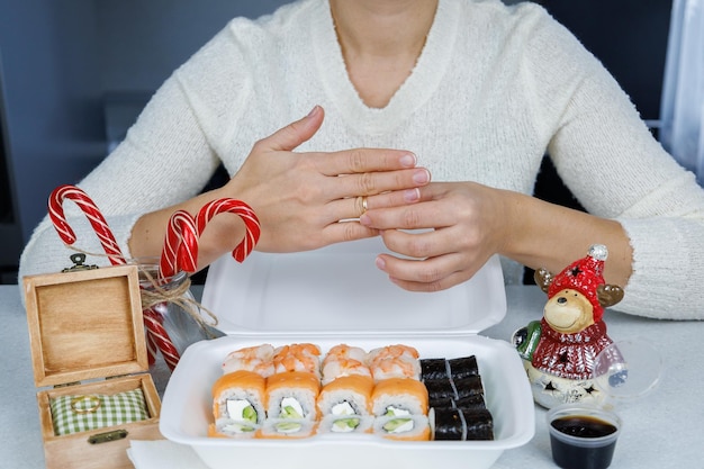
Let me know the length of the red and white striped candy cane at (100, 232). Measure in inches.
5.8
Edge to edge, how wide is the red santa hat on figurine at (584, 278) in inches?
1.4
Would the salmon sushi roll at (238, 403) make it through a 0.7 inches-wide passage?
no
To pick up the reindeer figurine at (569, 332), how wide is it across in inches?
2.7
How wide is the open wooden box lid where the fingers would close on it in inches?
3.2
